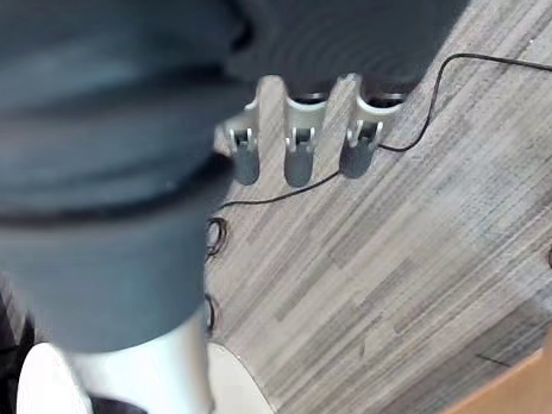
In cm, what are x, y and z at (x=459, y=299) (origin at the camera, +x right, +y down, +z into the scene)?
(29.5, 14.8, 55.7)

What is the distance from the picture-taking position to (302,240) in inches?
29.73

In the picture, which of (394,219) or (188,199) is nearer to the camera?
(188,199)

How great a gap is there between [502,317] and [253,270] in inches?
19.83

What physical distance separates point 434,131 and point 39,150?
25.50 inches

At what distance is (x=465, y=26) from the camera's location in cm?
59.1

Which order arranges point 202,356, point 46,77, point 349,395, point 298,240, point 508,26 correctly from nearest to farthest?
point 46,77 < point 202,356 < point 508,26 < point 349,395 < point 298,240

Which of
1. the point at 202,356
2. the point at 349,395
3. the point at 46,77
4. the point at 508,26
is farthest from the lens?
the point at 349,395

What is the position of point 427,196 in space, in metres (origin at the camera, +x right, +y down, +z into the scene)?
(0.259, -0.017, 0.605)

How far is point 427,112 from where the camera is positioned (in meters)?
0.619

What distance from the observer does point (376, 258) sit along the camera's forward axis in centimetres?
65.0

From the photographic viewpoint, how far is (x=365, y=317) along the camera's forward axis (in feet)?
2.135

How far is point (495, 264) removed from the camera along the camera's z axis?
1.750ft

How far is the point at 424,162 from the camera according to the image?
0.614 meters

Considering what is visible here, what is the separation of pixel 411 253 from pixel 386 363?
201 mm

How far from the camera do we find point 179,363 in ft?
0.226

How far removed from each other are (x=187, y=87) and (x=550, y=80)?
2.092 ft

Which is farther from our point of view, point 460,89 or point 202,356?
point 460,89

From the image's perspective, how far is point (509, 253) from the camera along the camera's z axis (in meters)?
0.524

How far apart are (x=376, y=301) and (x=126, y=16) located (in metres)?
0.661

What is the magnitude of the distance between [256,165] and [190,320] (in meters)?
0.095

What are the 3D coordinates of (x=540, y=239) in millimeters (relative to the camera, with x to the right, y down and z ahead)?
(384, 48, 505)
